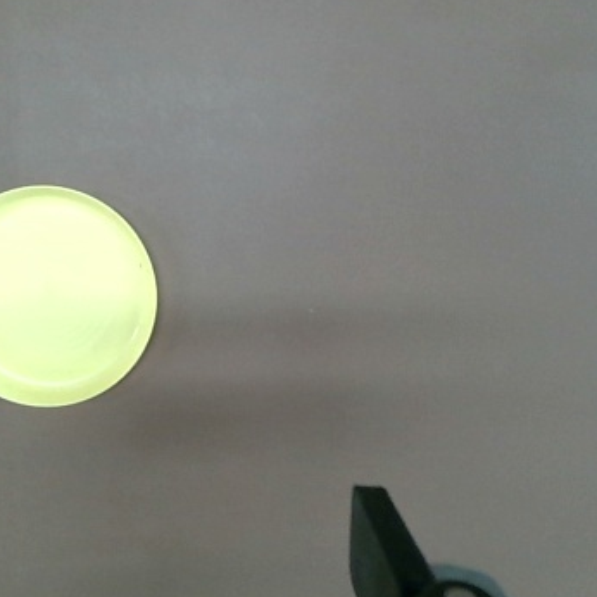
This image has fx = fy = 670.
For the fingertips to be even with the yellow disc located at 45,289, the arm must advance 15.9 inches.
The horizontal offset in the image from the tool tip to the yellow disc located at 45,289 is 4.7 inches left.
